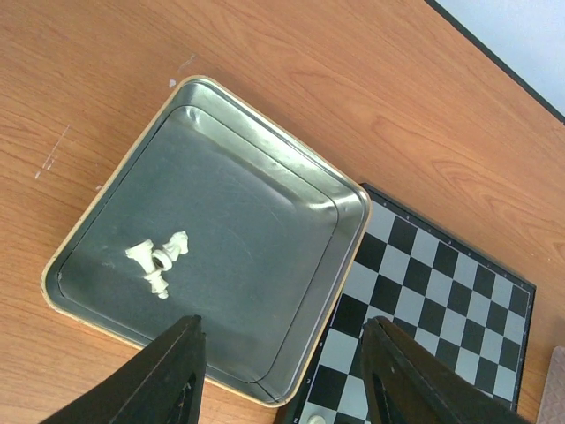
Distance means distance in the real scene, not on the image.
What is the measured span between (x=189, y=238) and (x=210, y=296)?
51mm

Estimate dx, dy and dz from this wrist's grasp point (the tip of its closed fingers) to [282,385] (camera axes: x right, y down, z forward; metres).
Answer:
(0.001, 0.095, 0.163)

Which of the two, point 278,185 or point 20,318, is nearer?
point 20,318

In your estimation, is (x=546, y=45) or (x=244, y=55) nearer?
(x=244, y=55)

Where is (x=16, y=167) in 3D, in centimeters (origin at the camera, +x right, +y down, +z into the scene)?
(-18.7, -3.2, 24.2)

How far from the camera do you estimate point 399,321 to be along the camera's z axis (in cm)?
33.5

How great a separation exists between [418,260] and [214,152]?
0.23 metres

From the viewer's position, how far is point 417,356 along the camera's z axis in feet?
0.23

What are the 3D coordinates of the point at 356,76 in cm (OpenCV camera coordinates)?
(8.4, -14.9, 37.6)

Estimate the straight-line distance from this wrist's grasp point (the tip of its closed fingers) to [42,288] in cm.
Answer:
16.8

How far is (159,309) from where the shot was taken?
0.867 ft

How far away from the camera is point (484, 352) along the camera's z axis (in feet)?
1.23

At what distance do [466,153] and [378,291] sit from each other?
0.23 metres

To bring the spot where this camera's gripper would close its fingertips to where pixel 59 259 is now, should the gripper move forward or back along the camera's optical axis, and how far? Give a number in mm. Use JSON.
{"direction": "forward", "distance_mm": 121}

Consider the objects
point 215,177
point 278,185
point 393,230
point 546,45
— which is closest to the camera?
point 215,177

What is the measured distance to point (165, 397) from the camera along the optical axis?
0.230 feet

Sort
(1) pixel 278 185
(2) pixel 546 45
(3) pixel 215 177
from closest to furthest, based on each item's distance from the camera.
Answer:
(3) pixel 215 177 → (1) pixel 278 185 → (2) pixel 546 45

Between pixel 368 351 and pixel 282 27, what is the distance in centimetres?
33.9

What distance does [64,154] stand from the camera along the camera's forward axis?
0.836ft

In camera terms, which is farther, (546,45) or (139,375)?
(546,45)

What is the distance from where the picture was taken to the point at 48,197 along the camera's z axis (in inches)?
9.72

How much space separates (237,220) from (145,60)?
0.16m

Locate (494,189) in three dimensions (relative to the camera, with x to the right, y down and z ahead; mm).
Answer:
(278, -30, 443)

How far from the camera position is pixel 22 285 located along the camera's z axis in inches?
9.20

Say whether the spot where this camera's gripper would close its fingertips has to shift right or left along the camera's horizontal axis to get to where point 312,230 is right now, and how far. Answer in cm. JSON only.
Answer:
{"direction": "right", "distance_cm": 3.0}

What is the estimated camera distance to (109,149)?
0.879ft

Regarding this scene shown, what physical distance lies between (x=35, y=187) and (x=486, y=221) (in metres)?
0.47
